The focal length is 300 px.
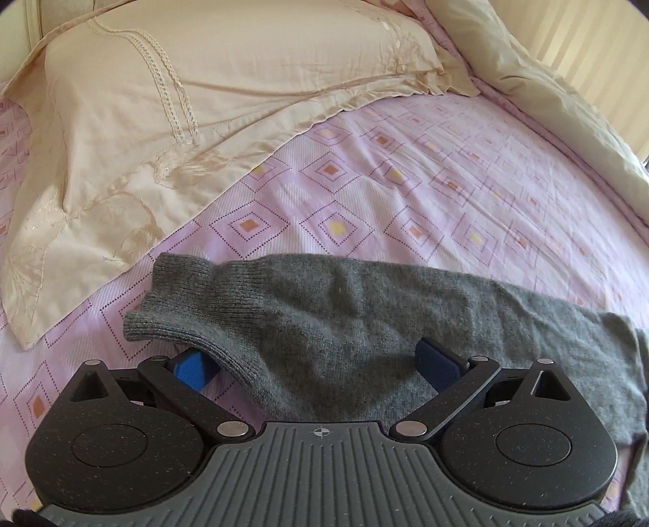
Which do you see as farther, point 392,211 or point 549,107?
point 549,107

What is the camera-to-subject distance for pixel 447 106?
40.5 centimetres

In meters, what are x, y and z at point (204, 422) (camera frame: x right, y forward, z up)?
(-0.029, 0.063, -0.036)

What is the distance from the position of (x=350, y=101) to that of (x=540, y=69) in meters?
0.810

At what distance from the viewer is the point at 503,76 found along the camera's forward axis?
45.7 centimetres

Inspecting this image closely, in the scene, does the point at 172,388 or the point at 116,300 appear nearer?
the point at 172,388

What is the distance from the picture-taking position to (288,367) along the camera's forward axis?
0.133m

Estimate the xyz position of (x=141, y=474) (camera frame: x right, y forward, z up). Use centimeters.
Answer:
(-3.5, 4.1, -4.0)

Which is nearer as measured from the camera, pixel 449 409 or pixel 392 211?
pixel 449 409

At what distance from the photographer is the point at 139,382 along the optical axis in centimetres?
8.1

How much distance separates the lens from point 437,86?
441 mm

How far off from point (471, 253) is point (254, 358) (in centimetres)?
19.0

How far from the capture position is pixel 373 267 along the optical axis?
17.8cm

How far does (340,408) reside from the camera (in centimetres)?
12.7

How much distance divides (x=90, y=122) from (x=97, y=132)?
0.038 feet

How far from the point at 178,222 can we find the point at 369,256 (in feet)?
0.451

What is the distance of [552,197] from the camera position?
328 mm

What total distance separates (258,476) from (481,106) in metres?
0.631

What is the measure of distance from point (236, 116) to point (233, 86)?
0.097 feet

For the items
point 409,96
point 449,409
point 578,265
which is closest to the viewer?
point 449,409

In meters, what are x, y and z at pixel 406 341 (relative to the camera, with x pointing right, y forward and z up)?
(0.042, 0.145, -0.035)

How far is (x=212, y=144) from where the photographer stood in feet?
0.784

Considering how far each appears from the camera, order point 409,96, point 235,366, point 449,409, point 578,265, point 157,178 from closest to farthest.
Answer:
point 449,409 → point 235,366 → point 157,178 → point 578,265 → point 409,96
